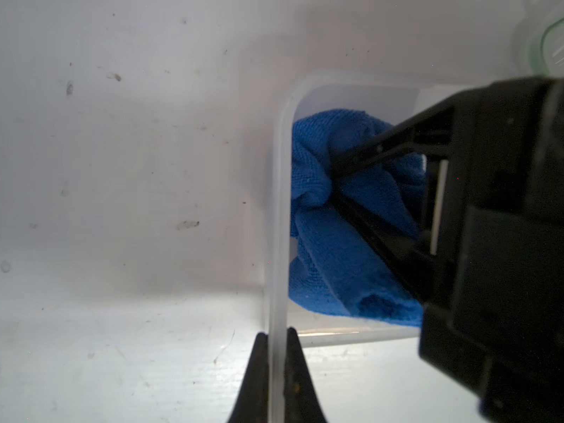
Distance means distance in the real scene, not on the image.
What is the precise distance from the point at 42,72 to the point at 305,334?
0.204 meters

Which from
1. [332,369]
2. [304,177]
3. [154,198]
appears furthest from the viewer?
[332,369]

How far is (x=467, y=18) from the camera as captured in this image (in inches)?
6.91

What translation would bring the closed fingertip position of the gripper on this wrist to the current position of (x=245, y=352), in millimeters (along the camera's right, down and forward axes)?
(-17, 30, 46)

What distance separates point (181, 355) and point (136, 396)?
3.1 cm

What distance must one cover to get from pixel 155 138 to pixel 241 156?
0.164ft

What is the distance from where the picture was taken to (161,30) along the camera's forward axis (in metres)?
0.133

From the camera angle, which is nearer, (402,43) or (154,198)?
(154,198)

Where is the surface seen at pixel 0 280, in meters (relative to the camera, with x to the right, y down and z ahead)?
(-0.147, 0.034, 0.116)

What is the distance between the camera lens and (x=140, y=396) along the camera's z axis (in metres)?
0.130

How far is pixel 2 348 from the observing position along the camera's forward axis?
0.116 m

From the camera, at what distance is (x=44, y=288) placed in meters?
0.120

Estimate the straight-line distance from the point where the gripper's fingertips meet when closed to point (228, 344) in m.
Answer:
0.057

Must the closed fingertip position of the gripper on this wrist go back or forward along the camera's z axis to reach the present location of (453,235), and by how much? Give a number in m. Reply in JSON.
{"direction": "back", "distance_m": 0.032}

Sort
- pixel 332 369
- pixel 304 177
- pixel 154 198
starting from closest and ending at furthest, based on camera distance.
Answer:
pixel 304 177 < pixel 154 198 < pixel 332 369

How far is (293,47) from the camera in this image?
149mm

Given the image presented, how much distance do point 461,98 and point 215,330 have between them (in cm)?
14.7

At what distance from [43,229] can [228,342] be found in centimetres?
11.7

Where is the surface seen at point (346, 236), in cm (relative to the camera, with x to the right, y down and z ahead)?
(2.7, 1.0, 10.1)

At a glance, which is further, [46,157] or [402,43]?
[402,43]

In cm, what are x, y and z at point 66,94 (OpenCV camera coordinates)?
(-11.8, -6.0, 12.3)

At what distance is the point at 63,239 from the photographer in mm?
122

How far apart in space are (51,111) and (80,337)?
11.6 cm

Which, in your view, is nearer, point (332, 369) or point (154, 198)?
point (154, 198)

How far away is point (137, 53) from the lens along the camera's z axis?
0.130m

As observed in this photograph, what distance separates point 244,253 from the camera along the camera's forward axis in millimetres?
142

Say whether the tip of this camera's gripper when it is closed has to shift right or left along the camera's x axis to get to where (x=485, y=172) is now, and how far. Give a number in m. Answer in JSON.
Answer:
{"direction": "right", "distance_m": 0.053}
